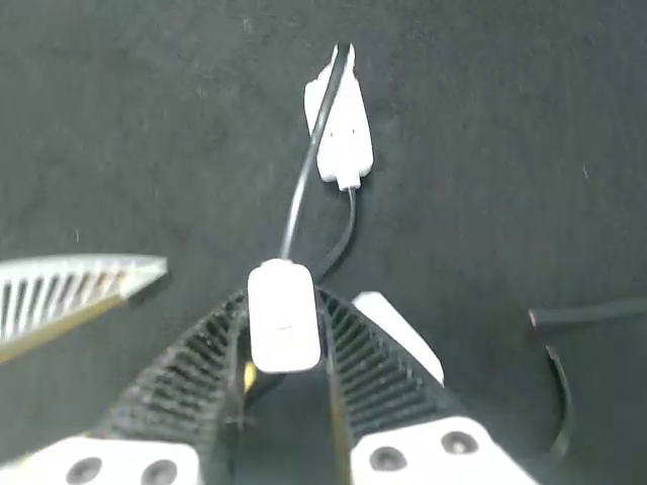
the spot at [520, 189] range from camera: 0.25 metres.
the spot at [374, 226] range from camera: 0.25 metres.
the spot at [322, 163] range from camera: 0.24 metres.
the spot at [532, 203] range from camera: 0.25 metres.
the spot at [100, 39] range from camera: 0.27 metres.
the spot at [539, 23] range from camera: 0.28 metres.
